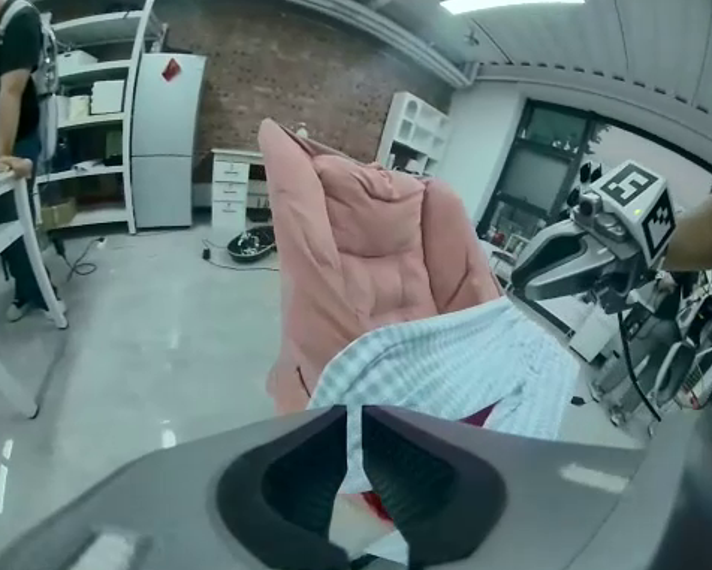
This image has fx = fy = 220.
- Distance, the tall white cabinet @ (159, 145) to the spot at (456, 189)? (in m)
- Roughly 3.65 metres.
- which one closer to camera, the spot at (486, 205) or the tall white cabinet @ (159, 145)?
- The tall white cabinet @ (159, 145).
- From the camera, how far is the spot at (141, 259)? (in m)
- Roughly 1.27 metres.
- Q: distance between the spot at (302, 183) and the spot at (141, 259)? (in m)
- Roughly 1.76 metres.
